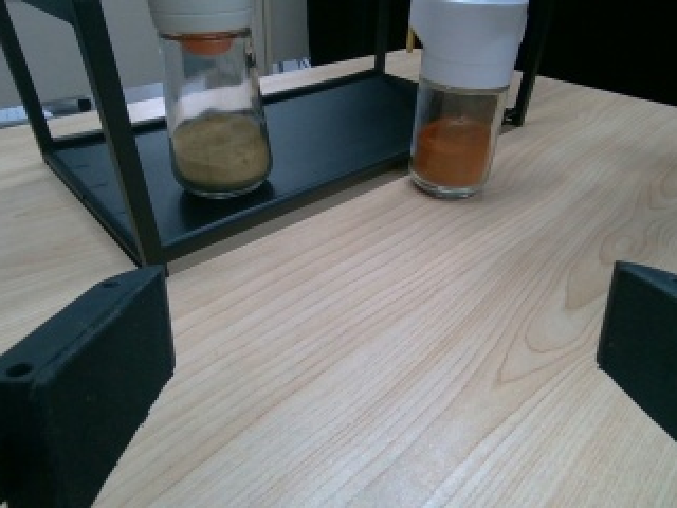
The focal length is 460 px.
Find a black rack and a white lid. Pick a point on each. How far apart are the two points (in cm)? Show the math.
Black rack: pixel (341, 121), depth ≈ 46.2 cm
White lid: pixel (468, 30), depth ≈ 28.2 cm
Difference in the image plane ≈ 7.6 cm
Depth difference = 46.2 - 28.2 = 18.0 cm
Straight-line distance = √(difference in the image plane² + depth difference²) = √(7.6² + 18.0²) = 19.5 cm
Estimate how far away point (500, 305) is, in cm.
25.9
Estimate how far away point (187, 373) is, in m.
0.213
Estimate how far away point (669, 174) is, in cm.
40.8
